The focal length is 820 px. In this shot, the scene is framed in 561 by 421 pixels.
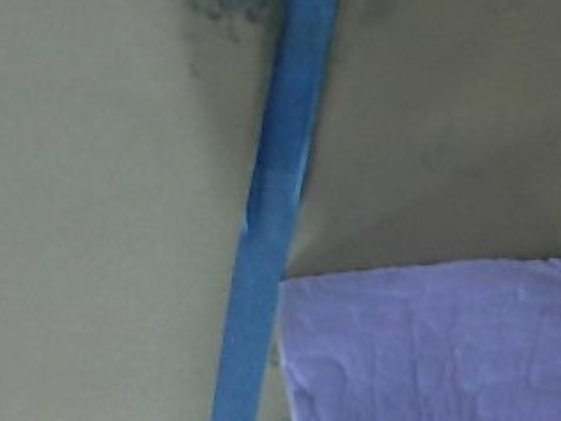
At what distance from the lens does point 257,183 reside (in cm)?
15.4

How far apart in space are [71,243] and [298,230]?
0.143 ft

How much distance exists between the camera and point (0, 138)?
15.1cm

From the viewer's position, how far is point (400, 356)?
0.462 ft

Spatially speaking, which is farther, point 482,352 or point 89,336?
point 89,336

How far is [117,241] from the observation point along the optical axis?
164mm

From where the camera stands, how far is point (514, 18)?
0.131m

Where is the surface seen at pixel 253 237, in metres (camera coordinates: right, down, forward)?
(-0.005, 0.005, 0.162)

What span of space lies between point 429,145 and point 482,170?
0.039 ft

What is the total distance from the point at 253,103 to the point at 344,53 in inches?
0.72

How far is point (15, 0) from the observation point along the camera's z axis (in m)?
0.135

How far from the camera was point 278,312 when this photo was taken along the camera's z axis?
0.571ft

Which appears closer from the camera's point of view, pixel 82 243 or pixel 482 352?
pixel 482 352

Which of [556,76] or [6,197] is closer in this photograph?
[556,76]

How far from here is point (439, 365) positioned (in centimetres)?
13.8

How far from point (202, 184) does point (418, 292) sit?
4.5 cm

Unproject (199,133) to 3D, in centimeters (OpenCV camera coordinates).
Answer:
(-1.4, -1.4, 14.9)

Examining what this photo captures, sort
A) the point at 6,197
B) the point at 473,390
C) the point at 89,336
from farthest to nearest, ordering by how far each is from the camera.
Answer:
the point at 89,336
the point at 6,197
the point at 473,390

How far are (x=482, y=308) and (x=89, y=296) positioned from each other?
0.079 m

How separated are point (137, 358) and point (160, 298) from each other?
19 millimetres

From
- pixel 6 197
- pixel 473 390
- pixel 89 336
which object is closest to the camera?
pixel 473 390

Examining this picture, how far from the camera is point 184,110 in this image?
14.6cm

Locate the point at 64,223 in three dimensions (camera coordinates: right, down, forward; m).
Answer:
(-0.041, 0.002, 0.162)
